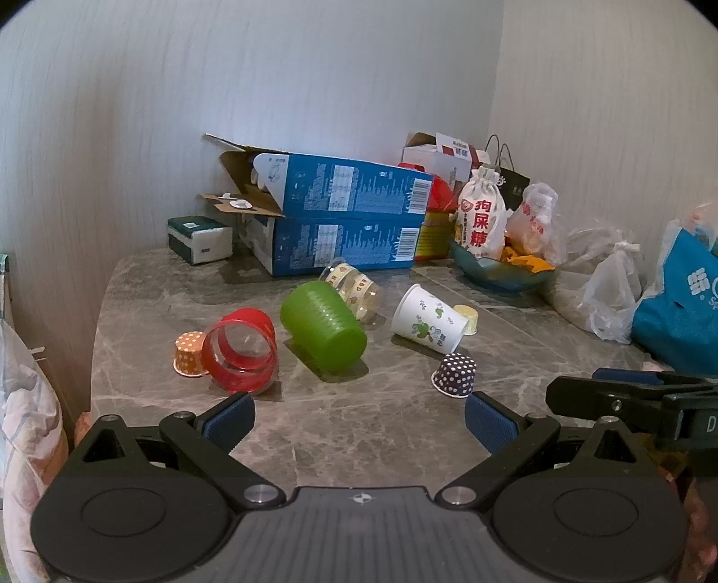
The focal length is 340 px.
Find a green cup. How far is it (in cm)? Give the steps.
Pixel: (315, 314)
Endpoints: (295, 289), (353, 363)
Size in the image = √((353 − 295)² + (363 − 289)²) = 94 px
Actual size ≈ 9.8 cm
Distance from the camera = focal length × actual size / size in the image = 340 × 9.8 / 94 = 35.4 cm
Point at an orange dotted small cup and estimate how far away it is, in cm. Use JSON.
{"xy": [188, 347], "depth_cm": 29.1}
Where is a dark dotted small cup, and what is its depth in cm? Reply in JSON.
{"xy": [454, 375], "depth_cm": 32.5}
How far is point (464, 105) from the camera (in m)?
0.885
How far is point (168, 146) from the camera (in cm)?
52.1
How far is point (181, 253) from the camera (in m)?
0.563
